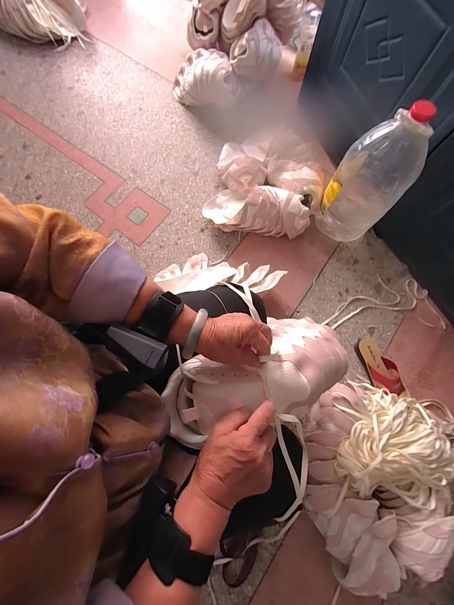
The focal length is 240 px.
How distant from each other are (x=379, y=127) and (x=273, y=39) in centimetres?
68.6

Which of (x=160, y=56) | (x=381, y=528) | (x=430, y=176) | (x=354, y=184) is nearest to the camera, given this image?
(x=381, y=528)

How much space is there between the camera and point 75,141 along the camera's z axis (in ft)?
3.278

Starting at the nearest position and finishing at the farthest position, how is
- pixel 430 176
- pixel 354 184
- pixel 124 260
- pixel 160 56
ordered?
pixel 124 260
pixel 430 176
pixel 354 184
pixel 160 56

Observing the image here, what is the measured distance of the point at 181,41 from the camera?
42.90 inches

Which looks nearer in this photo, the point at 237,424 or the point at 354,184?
the point at 237,424

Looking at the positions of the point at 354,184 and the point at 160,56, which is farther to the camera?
the point at 160,56

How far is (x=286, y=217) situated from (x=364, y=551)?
2.979 ft

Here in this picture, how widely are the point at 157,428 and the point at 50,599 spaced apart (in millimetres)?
140

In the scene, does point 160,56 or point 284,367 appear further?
point 160,56

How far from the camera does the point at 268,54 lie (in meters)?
0.935

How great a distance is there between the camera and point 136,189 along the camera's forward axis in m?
0.938

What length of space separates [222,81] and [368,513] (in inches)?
55.77

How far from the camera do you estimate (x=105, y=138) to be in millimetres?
998

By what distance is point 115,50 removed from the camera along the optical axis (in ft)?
3.711

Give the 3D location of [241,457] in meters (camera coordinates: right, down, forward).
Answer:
(0.016, 0.167, 0.253)

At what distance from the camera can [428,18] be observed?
555 mm

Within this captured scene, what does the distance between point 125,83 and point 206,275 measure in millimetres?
1094

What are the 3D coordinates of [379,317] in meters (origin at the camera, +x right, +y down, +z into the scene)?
(0.543, 0.052, 0.835)

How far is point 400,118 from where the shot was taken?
530 millimetres

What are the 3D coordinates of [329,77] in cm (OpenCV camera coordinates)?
(39.1, -85.6, 89.5)

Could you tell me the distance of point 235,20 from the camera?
2.872 feet

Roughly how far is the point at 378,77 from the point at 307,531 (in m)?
1.361
